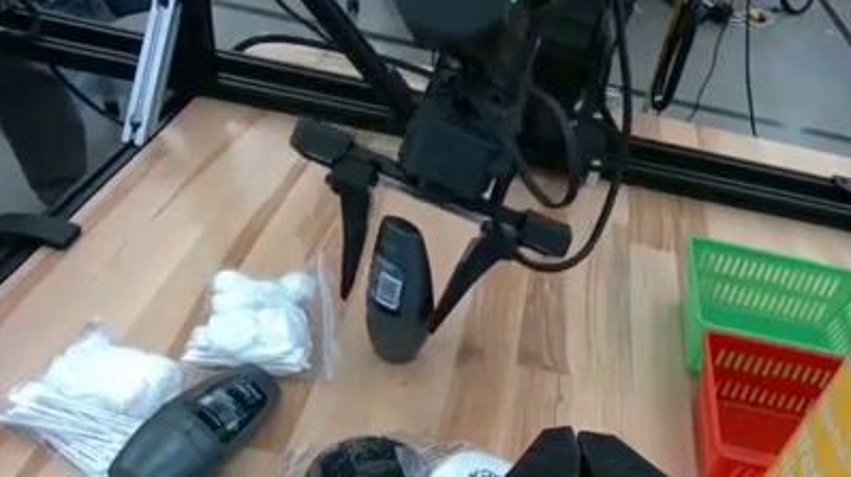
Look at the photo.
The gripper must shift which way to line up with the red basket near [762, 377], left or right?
Right
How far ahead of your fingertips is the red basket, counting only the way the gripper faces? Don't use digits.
Thirty-six centimetres
